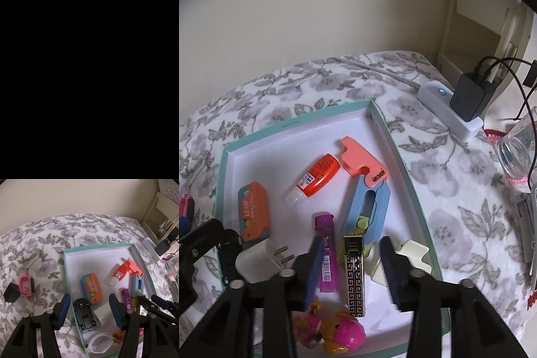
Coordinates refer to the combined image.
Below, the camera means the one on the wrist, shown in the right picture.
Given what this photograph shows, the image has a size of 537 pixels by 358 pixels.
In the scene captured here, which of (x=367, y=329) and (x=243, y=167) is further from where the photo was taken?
(x=243, y=167)

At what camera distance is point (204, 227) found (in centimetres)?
8.2

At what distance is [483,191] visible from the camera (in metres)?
0.192

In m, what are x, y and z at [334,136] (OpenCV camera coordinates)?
(-0.032, -0.058, 0.231)

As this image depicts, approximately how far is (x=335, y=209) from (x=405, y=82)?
0.270 metres

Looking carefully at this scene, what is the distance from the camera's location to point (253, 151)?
22.9 centimetres

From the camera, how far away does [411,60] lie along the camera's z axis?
0.337m

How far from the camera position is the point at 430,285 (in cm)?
6.2

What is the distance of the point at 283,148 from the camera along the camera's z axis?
0.227 meters

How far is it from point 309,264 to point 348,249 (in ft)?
0.181

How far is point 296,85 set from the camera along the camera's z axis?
0.298 metres

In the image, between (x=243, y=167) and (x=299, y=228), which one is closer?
(x=299, y=228)

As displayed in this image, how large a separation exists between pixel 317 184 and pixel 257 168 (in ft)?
0.349

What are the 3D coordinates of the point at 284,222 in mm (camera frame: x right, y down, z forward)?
(-84, 48, 182)

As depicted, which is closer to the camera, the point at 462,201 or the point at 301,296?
the point at 301,296

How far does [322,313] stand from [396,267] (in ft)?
0.407

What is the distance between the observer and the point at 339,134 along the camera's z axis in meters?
0.232
